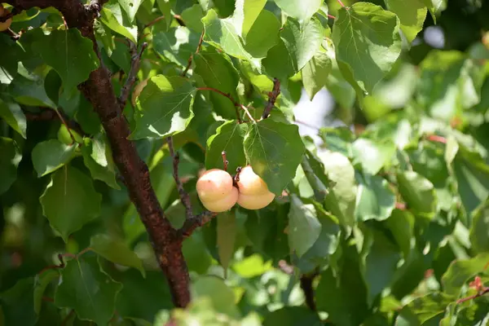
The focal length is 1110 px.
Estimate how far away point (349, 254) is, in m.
1.138
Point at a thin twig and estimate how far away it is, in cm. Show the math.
Position in the image: (179, 182)
Endpoints: (168, 137), (190, 218)
Apparent size = sqrt((190 - 168)^2 + (218 - 137)^2) = 84 px
Physical size ≈ 7.6 cm
Distance = focal length * physical size / apparent size = 1110 * 7.6 / 84 = 100.4 cm
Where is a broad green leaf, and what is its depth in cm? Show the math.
Position in the image: (340, 187)
Endpoints: (333, 151), (347, 226)
Apparent size = sqrt((347 - 333)^2 + (226 - 151)^2) = 76 px
Physical size ≈ 7.0 cm
Distance = focal length * physical size / apparent size = 1110 * 7.0 / 76 = 102.2 cm
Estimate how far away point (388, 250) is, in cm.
112.1
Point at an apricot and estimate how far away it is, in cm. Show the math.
Position in the image: (253, 190)
Endpoints: (243, 168), (262, 208)
Apparent size = sqrt((262 - 243)^2 + (208 - 168)^2) = 44 px
Physical size ≈ 3.6 cm
Distance = focal length * physical size / apparent size = 1110 * 3.6 / 44 = 90.8 cm
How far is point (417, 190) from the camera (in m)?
1.106
